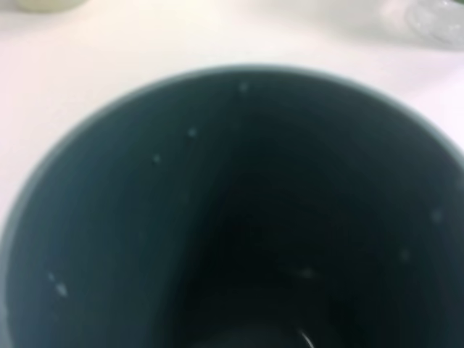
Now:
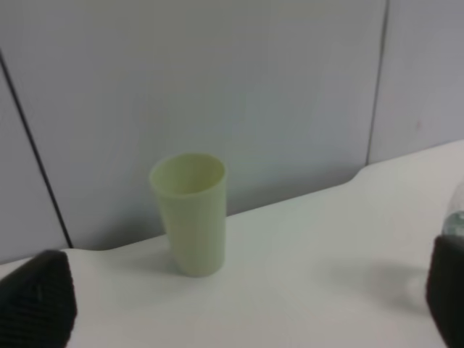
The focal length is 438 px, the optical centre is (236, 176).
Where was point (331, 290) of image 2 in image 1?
[247, 21]
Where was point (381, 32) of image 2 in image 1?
out of view
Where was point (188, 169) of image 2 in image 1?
out of view
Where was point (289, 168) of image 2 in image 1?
out of view
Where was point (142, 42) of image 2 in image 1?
out of view
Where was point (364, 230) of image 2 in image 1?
out of view
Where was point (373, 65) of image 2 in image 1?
out of view
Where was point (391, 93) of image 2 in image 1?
out of view
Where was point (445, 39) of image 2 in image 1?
out of view
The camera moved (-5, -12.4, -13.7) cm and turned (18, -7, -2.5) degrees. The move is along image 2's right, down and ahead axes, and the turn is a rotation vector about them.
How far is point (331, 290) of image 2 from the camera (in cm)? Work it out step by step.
Match in image 1: (247, 21)
Lens distortion: small
With the camera's turn undone = (247, 21) rotated by (-18, 7, 2.5) degrees = (303, 166)
Shift in y = 166 - 290 = -124 px
Pixels from centre = 166 - 176 = -10 px
Depth = (focal length * move down - pixels from centre * move ahead) / shift = (438 * (-12.4) - (-10) * (-13.7)) / (-124) = (-5431.2 - 137) / (-124) = -5568.2 / (-124) = 44.9 cm
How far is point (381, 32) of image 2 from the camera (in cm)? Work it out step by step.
Match in image 1: out of view, so can't triangulate
Estimated depth ≈ 52.2 cm
